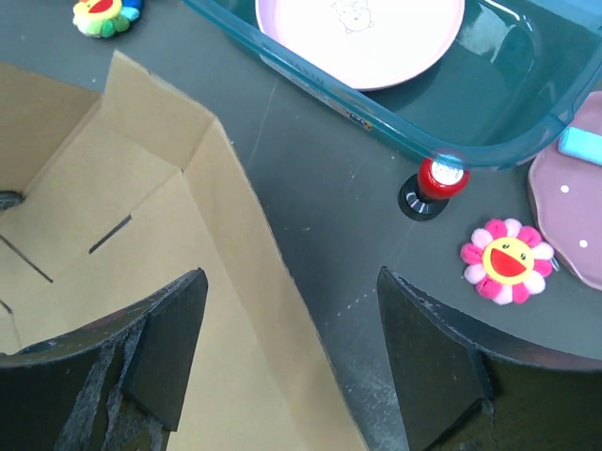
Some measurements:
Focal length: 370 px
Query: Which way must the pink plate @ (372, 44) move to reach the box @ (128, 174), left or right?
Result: left
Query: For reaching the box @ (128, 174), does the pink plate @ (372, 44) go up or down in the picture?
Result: down
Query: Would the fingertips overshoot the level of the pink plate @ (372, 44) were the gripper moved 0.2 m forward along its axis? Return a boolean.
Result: False
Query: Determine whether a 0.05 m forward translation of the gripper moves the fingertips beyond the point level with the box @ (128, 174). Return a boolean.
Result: False
